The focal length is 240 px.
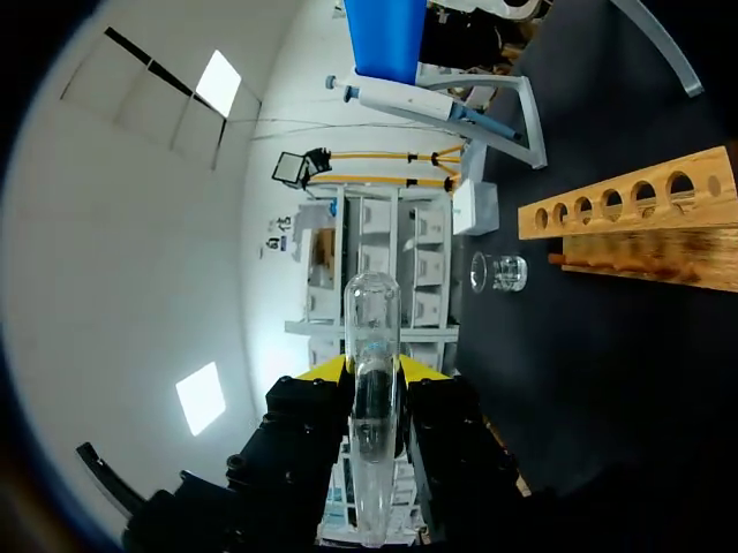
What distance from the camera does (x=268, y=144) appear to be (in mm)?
2370

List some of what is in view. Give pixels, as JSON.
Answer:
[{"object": "beaker", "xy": [498, 273]}]

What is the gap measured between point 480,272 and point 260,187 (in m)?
2.652

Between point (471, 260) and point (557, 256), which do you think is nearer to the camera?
point (557, 256)

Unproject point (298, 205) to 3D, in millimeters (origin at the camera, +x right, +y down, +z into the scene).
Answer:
(-777, -656, 2374)

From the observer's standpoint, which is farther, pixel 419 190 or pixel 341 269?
pixel 419 190

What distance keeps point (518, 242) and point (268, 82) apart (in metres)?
3.602

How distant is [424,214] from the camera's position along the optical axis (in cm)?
178.1

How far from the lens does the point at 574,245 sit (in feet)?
0.673

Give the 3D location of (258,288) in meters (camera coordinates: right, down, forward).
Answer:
(-1.249, 0.212, 2.448)

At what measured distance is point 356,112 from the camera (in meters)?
2.283

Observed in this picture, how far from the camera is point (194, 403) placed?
1.489m

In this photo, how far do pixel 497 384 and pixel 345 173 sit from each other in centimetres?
228.3

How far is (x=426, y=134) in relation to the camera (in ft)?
7.256

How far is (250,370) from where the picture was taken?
2512 mm

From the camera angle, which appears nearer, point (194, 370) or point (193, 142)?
point (193, 142)

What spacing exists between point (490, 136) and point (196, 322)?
94.56 inches

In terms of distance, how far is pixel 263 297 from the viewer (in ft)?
8.031
